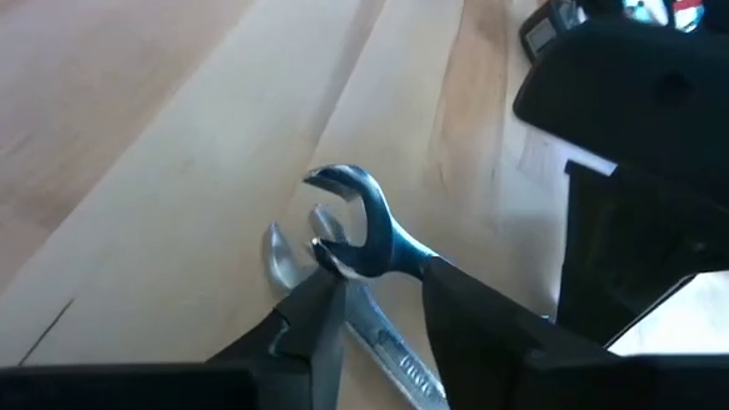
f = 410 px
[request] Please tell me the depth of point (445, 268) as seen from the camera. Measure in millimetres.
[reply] I'd say 99 millimetres.
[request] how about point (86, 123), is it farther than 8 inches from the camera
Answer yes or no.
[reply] No.
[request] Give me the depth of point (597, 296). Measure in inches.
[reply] Approximately 6.0 inches.
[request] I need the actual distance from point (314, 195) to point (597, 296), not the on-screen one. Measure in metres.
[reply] Somewhere around 0.111 metres.
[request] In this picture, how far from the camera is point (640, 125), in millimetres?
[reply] It's 88 millimetres away.
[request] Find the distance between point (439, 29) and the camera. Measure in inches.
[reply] Estimated at 8.8 inches.
